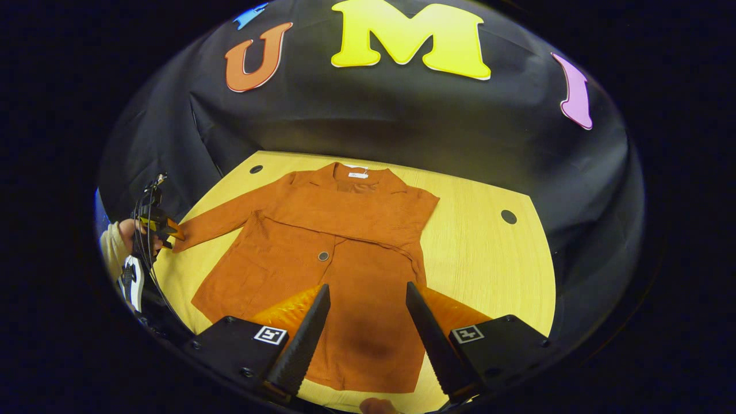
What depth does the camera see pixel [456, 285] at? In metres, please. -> Depth: 0.301 metres.
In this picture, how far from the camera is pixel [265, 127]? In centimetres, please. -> Maybe 52.2 centimetres.
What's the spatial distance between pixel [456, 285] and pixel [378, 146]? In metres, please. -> Around 0.462 metres, point to point.
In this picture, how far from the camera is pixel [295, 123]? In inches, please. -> 19.2 inches from the camera.
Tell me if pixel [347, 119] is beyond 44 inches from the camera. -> no
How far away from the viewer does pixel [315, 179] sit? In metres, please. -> Maybe 0.512 metres.
